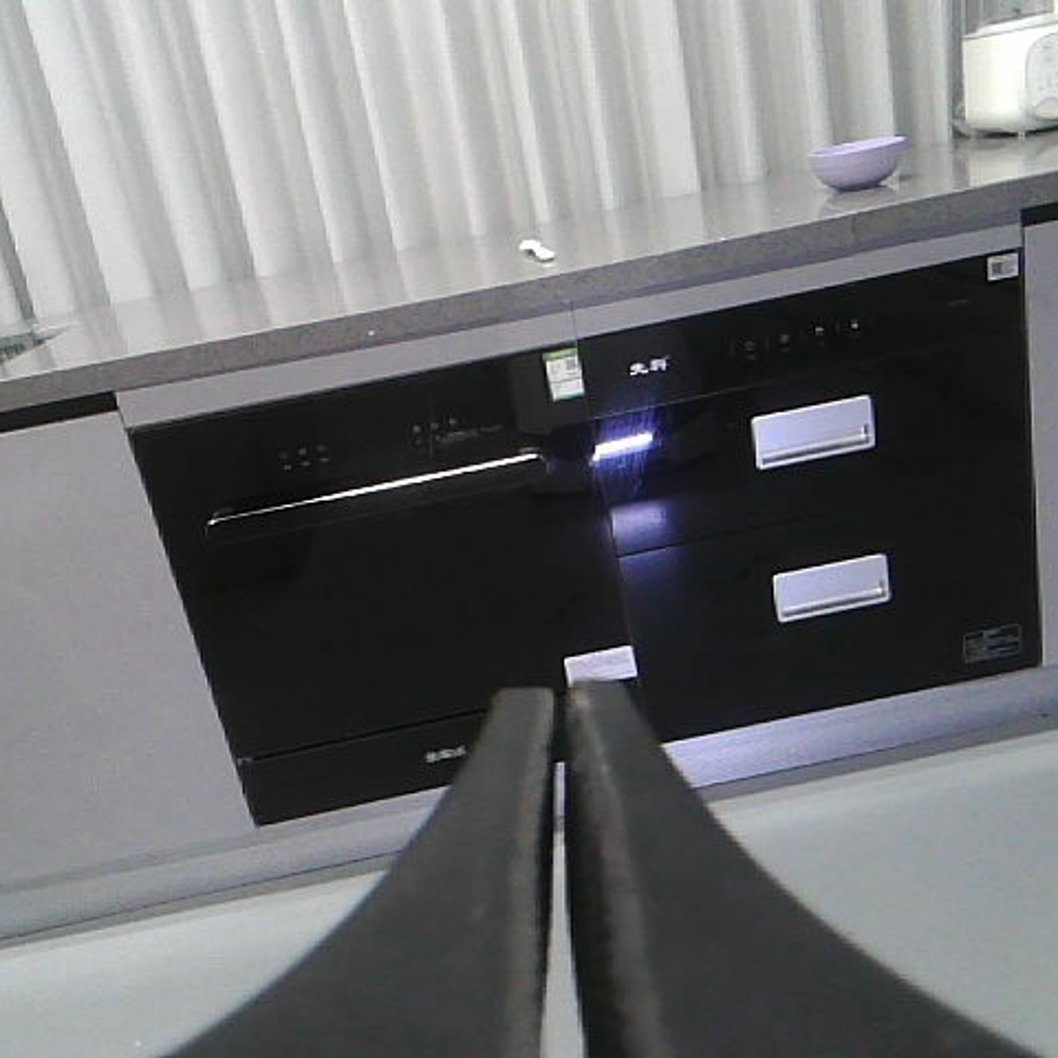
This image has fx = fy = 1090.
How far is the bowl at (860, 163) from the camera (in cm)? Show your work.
Real size ~ 11.5 cm
Edge pixels: (816, 171), (899, 158)
Size in pixels = sqrt((899 - 816)**2 + (171 - 158)**2) = 84 px
Depth = focal length * real size / size in pixels = 1090 * 11.5 / 84 = 149.2 cm
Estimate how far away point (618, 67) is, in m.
1.982
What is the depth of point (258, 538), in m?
1.463
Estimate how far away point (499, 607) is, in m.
1.539
